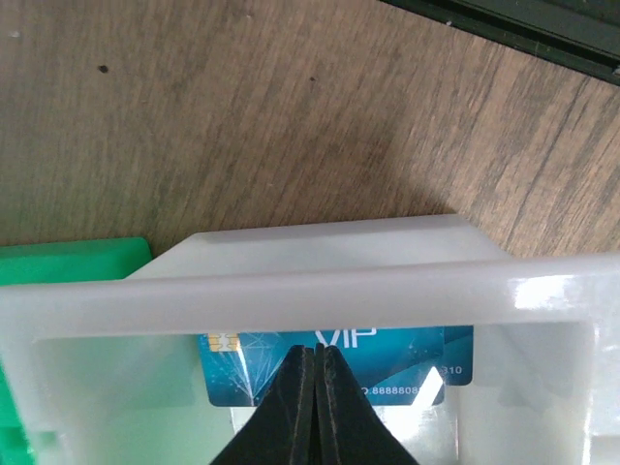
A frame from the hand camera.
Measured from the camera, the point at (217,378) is 5.5 in away.
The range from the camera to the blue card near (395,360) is 5.0 in.
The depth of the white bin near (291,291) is 2.5 in.
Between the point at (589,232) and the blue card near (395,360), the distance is 3.2 in.
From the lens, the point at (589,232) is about 5.2 in away.
